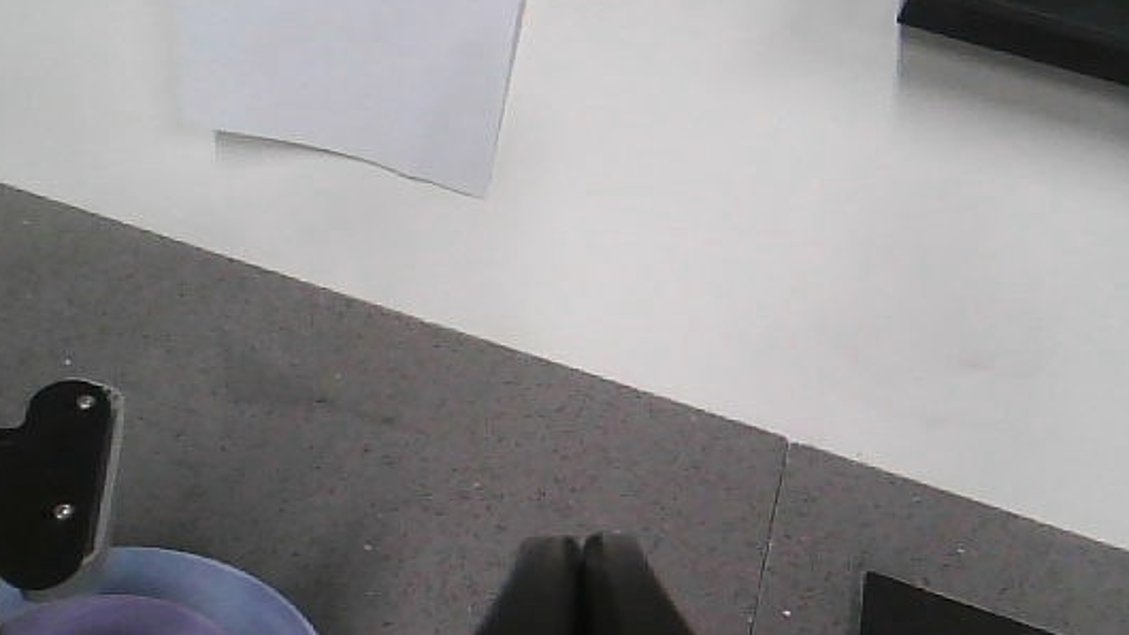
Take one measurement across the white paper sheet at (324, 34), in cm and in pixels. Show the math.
Physical span ≈ 21.5 cm
Edge pixels: (180, 34), (516, 34)
Apparent span = 516 − 180 = 336 px
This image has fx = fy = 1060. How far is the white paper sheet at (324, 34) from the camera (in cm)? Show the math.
Distance from the camera = focal length × physical span ÷ apparent span = 1060 × 21.5 ÷ 336 = 67.8 cm
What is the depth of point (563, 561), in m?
0.109
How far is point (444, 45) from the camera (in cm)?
64.6
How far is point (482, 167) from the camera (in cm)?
69.1
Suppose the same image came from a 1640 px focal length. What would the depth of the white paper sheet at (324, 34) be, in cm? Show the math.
Distance from the camera = focal length × physical span ÷ apparent span = 1640 × 21.5 ÷ 336 = 104.9 cm
